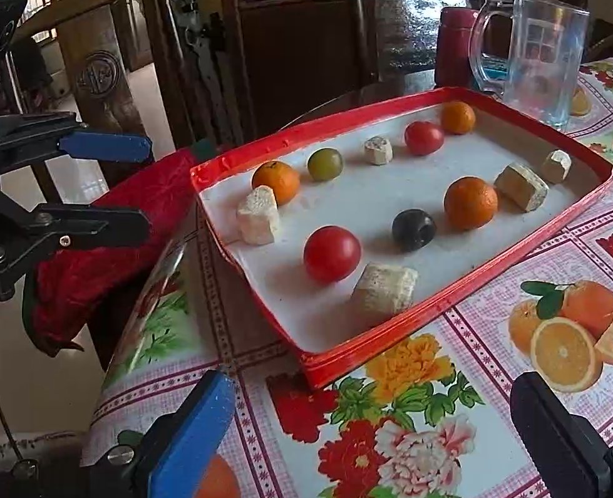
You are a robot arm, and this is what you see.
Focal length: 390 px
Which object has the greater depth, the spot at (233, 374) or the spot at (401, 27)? the spot at (401, 27)
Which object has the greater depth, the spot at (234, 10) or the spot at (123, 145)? the spot at (234, 10)
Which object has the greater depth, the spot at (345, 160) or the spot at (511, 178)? the spot at (345, 160)
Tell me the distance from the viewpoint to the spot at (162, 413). 0.177 metres
